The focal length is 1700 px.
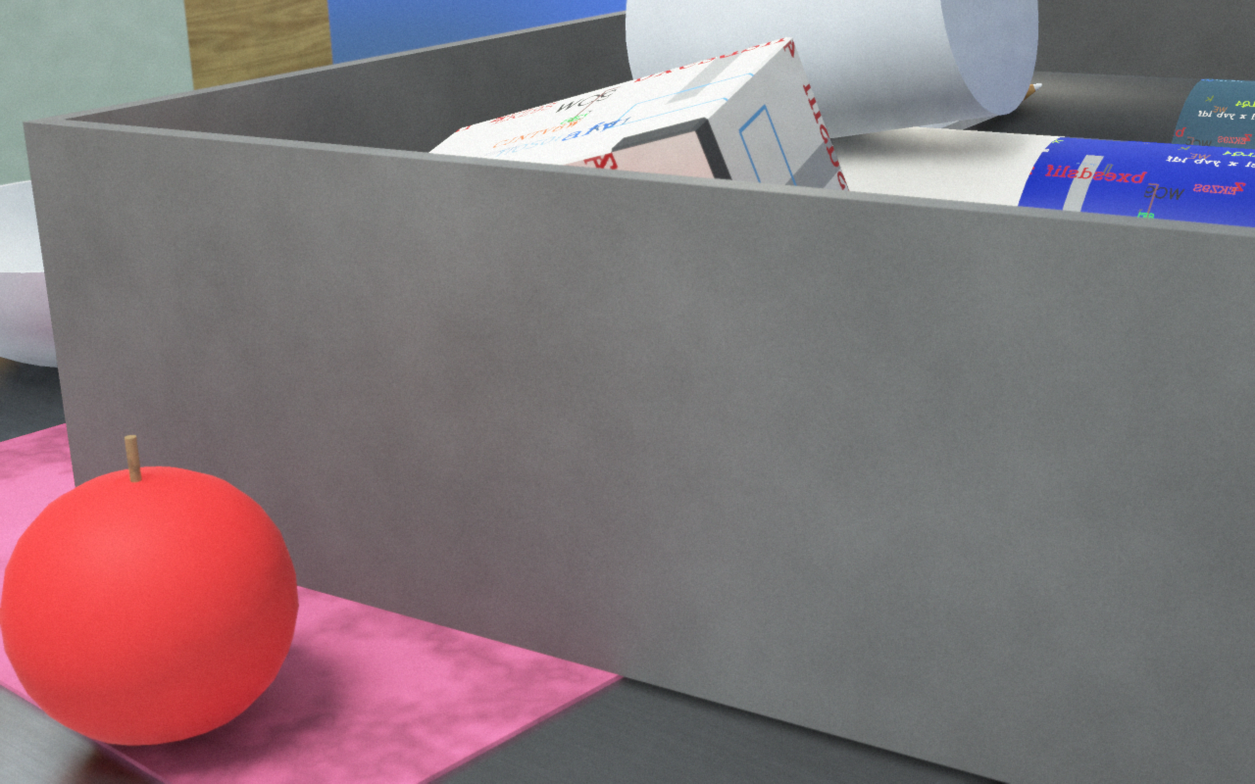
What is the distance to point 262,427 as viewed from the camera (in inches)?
17.69

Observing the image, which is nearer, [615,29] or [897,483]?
[897,483]

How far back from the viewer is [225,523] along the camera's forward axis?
366mm

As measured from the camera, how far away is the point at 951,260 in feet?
1.076

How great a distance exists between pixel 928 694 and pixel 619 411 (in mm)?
92

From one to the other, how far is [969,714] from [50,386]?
414mm

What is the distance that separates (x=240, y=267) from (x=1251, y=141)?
15.21 inches

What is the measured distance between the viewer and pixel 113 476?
0.377 meters

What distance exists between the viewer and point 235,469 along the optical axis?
1.509 ft

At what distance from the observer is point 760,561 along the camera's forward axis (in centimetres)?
37.3

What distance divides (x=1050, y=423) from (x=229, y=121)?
0.296m

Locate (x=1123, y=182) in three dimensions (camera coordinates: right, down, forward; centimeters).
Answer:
(15.2, -6.4, 52.2)

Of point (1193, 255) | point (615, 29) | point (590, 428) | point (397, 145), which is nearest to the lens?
point (1193, 255)

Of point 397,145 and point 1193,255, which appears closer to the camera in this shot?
point 1193,255

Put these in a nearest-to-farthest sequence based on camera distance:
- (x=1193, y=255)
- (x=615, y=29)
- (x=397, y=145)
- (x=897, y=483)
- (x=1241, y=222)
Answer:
1. (x=1193, y=255)
2. (x=897, y=483)
3. (x=1241, y=222)
4. (x=397, y=145)
5. (x=615, y=29)

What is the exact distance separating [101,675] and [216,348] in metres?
0.122

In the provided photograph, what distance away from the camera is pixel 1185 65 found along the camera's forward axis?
873 millimetres

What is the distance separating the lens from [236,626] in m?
0.360

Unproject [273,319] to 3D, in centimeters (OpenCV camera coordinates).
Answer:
(-9.1, -1.8, 43.6)

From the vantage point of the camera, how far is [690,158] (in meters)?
0.424

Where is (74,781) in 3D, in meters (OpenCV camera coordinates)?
(-0.120, 0.084, 0.369)

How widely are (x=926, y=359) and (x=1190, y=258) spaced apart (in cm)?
5.6
